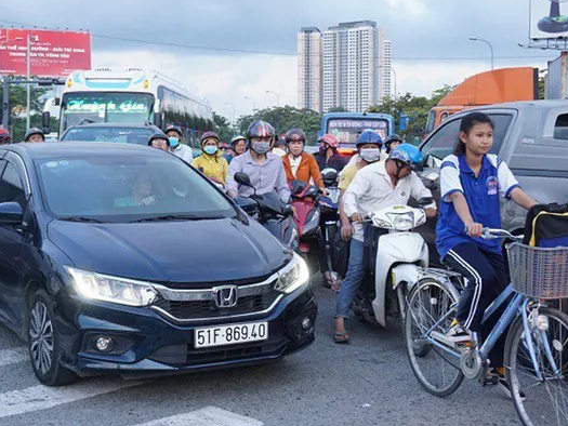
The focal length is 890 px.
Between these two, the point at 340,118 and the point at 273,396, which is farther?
the point at 340,118

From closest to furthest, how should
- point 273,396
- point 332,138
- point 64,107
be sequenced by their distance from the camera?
1. point 273,396
2. point 332,138
3. point 64,107

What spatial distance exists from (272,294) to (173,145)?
26.0 ft

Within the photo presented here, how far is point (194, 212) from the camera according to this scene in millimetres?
6593

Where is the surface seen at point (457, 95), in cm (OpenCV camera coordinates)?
(443, -301, 2297)

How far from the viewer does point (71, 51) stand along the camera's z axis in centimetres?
6675

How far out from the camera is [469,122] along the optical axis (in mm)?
5396

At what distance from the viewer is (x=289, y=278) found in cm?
598

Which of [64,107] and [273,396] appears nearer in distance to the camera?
[273,396]

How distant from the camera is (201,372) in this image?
6.19m

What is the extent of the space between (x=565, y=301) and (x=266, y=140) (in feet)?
12.6

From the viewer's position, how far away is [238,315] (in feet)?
18.2

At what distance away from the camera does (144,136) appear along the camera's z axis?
15.4 metres

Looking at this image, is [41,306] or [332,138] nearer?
[41,306]

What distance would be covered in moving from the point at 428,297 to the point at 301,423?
1.31m

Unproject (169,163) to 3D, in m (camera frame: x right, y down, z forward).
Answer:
(-0.92, -0.40, 7.19)

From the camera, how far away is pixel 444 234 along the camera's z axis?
5.53 m

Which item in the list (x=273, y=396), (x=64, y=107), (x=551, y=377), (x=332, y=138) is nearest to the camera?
(x=551, y=377)

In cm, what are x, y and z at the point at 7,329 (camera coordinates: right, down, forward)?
(-234, 98, 752)

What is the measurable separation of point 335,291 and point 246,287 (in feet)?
12.3

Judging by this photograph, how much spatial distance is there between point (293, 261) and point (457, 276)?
112 centimetres

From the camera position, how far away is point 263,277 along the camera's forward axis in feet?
18.8

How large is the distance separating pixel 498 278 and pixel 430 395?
3.05 feet
